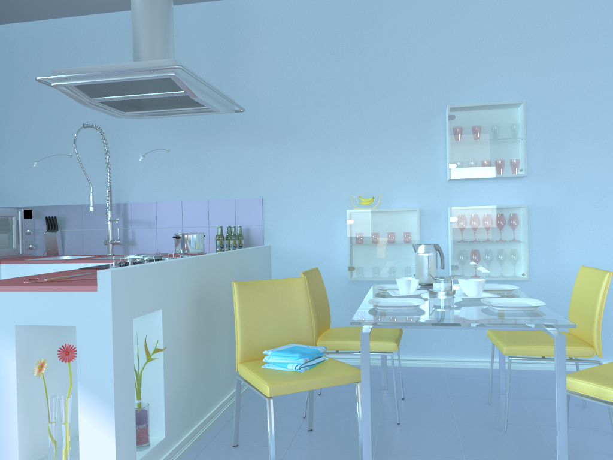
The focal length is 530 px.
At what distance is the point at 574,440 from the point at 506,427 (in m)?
0.27

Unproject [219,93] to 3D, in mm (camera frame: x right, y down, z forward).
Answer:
(-433, -677, 2640)

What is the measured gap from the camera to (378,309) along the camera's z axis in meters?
2.09

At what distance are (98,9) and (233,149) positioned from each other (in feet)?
4.62

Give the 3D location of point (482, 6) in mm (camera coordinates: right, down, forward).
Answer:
(1110, -1404, 3342)

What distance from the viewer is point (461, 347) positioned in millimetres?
3392

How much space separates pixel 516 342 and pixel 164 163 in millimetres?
2586

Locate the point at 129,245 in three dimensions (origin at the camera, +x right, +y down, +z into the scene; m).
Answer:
(-1.27, 0.11, 3.82)

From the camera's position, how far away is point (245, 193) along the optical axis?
366cm

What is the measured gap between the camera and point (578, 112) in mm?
3242

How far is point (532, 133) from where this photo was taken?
10.8ft

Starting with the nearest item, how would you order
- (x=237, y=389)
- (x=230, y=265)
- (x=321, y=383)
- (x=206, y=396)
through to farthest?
(x=321, y=383)
(x=237, y=389)
(x=206, y=396)
(x=230, y=265)

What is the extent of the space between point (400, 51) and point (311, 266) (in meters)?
1.52

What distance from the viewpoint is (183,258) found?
7.46 ft

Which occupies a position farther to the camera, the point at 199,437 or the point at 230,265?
the point at 230,265

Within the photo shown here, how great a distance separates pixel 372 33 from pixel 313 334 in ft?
6.95

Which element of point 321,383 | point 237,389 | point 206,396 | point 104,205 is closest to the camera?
point 321,383

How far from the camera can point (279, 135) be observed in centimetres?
361

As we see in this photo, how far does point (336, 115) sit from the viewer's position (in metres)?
3.53

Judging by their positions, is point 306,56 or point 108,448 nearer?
point 108,448

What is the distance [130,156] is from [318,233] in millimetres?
1478

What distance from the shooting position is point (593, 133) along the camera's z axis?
3227 mm

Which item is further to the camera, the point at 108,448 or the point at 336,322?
the point at 336,322
